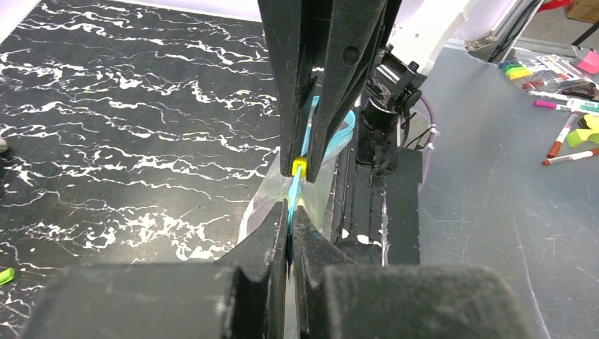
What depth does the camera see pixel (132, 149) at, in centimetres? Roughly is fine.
51 centimetres or so.

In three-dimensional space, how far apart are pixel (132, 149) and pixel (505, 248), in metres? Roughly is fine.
0.61 metres or so.

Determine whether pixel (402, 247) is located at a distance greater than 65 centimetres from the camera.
no

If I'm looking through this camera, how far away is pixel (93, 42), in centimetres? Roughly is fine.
I'd estimate 62 centimetres.

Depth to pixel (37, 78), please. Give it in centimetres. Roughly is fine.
Approximately 57 centimetres.

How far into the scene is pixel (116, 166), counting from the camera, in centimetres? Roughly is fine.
Pixel (116, 166) sits about 49 centimetres away.

